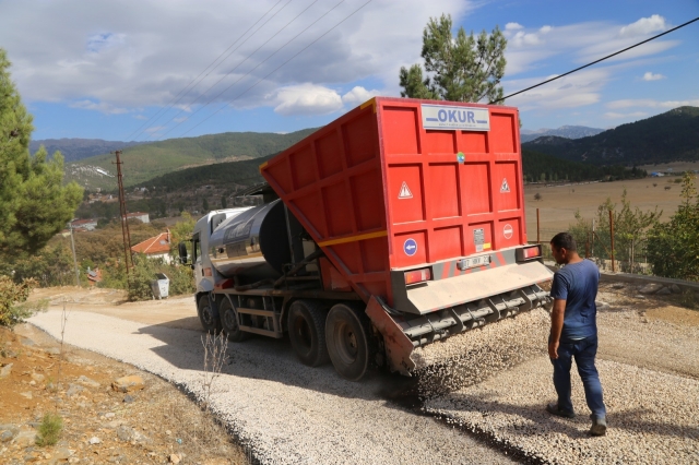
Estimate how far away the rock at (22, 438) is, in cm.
461.9
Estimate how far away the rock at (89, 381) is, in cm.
693.4
